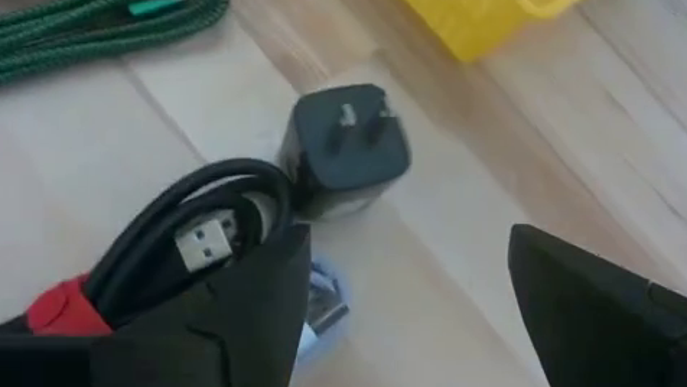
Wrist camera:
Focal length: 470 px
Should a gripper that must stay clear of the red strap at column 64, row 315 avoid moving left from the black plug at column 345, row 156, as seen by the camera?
Yes.
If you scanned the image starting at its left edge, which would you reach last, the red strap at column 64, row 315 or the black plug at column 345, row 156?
The black plug.
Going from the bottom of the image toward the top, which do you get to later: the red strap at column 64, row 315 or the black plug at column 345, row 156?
The black plug.
